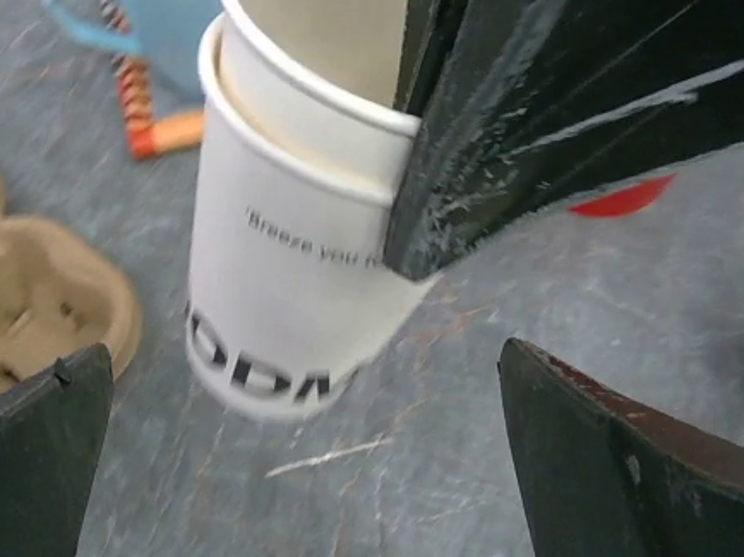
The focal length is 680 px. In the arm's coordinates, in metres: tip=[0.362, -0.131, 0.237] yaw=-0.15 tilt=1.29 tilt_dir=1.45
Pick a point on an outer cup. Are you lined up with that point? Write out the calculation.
Outer cup: pixel (297, 305)
Where the gripper would land, going straight down: (325, 413)
Offset right in the picture ≈ -0.003 m
Offset up in the picture ≈ 0.016 m
Picture right, in the arm's axes = (cos(yaw), sin(yaw)) = (cos(-0.15), sin(-0.15)) = (0.989, -0.149)
Picture up, in the arm's axes = (-sin(yaw), cos(yaw)) = (0.149, 0.989)
Move = offset right · picture right + offset up · picture up = -0.003 · (0.989, -0.149) + 0.016 · (0.149, 0.989) = (-0.001, 0.016) m
New position = tip + move = (0.362, -0.131) + (-0.001, 0.016) = (0.361, -0.115) m
Length of the move = √((-0.001)² + 0.016²) = 0.016 m
Lined up (within 0.02 m)? 0.016 < 0.02, so yes
